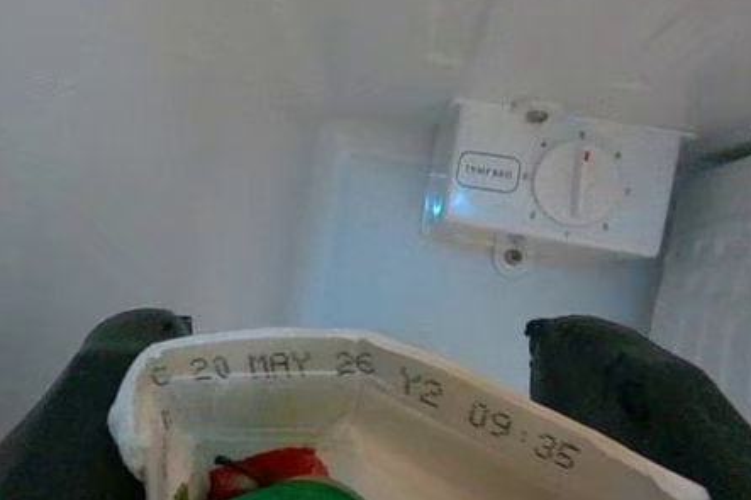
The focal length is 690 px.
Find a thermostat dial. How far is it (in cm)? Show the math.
Pixel: (567, 180)
Endpoints: (534, 195), (618, 173)
Span in pixels = √((618 − 534)² + (195 − 173)²) = 87 px
Physical span ≈ 3.2 cm
Depth = focal length × physical span / span in pixels = 690 × 3.2 / 87 = 25.4 cm
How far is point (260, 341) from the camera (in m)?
0.068
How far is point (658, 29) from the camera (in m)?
0.185
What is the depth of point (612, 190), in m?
0.259
